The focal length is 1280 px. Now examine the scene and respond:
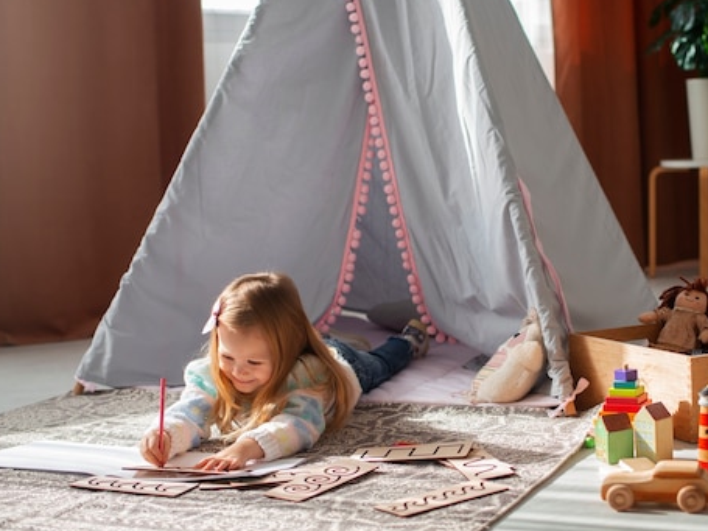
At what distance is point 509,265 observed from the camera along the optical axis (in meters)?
2.91

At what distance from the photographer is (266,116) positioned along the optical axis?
3.12m

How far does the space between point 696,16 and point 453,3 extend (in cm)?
209

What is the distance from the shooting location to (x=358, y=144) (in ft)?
10.8

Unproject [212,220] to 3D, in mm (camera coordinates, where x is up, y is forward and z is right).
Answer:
(108, 3086, -339)

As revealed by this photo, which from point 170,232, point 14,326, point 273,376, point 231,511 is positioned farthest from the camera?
point 14,326

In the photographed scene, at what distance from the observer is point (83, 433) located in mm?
2582

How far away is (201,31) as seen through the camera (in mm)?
4020

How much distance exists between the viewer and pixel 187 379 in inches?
98.9

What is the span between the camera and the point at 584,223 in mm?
3112

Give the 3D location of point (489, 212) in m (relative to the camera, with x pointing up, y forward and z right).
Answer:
(0.12, 2.90, 0.31)

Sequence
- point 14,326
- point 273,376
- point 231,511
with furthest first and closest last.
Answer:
point 14,326 → point 273,376 → point 231,511

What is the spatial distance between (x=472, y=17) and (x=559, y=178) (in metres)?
0.47

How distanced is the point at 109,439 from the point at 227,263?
2.36ft

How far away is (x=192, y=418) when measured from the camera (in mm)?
2382

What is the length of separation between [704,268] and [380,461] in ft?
9.08

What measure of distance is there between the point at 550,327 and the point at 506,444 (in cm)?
41

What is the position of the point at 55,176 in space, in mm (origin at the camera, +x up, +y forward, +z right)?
(266, 3873, -896)

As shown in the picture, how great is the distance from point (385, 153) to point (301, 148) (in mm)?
211

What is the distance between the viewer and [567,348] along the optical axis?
108 inches

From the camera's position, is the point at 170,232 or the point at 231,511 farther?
the point at 170,232

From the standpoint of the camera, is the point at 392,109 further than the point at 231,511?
Yes

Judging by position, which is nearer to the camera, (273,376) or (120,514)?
(120,514)
